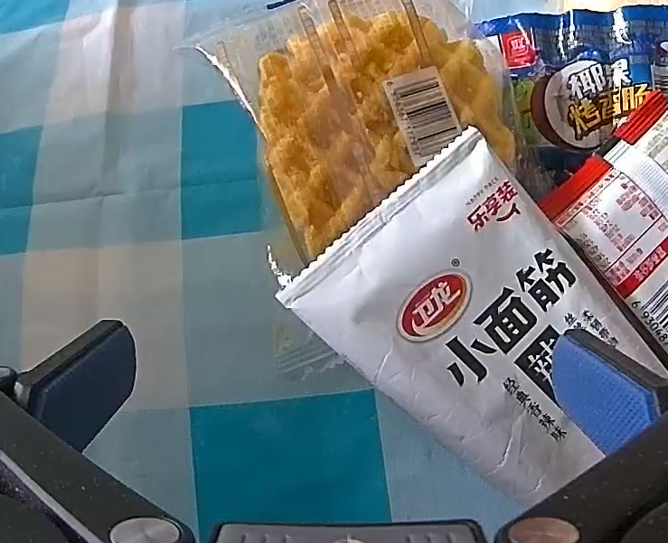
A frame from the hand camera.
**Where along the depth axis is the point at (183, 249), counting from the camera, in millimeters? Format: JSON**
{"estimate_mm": 221}

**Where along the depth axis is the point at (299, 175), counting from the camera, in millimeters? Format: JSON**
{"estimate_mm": 194}

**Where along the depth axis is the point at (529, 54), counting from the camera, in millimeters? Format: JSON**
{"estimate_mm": 215}

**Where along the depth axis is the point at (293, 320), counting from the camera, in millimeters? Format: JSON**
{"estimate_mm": 211}

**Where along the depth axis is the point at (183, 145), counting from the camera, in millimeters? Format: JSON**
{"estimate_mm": 237}

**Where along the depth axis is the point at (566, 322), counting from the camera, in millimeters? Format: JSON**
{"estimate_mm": 177}

